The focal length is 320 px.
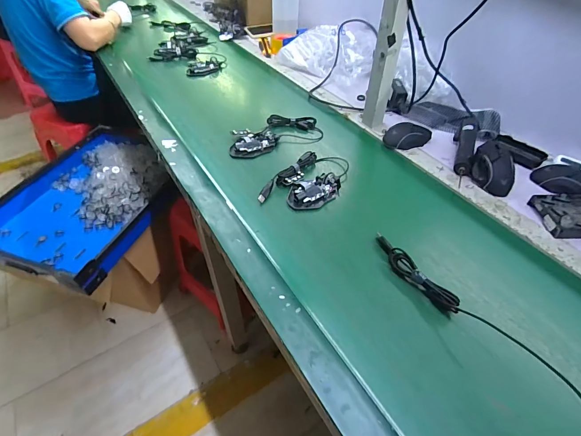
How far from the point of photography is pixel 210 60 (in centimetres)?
99.5

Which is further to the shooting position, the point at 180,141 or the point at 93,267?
the point at 93,267

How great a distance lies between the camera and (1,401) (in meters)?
1.001

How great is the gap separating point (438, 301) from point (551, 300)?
174 mm

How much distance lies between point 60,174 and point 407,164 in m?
1.141

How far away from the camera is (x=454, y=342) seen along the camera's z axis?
0.428 metres

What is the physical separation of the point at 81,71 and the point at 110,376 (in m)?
1.089

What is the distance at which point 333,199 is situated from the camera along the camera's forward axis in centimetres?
62.2

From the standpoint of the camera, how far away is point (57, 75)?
45.12 inches

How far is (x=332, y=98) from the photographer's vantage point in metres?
0.885

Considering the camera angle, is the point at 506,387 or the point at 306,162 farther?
the point at 306,162

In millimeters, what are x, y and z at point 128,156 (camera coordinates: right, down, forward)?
(-586, -222, 1159)

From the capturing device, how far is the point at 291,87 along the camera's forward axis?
3.065 feet

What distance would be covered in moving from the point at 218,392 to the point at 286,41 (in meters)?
1.145

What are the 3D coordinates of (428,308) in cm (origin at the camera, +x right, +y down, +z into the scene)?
(19.9, 13.0, 46.3)

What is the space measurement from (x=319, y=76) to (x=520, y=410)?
89.2cm

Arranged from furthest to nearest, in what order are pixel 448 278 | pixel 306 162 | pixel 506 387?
pixel 306 162
pixel 448 278
pixel 506 387

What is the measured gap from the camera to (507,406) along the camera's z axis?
368 millimetres

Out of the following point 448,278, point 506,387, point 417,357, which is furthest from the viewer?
point 448,278

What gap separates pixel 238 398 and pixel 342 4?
1315mm

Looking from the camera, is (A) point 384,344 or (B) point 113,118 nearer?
(A) point 384,344

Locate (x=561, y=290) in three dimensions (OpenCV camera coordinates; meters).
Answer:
(0.412, 0.110, 0.488)

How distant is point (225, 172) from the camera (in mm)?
671
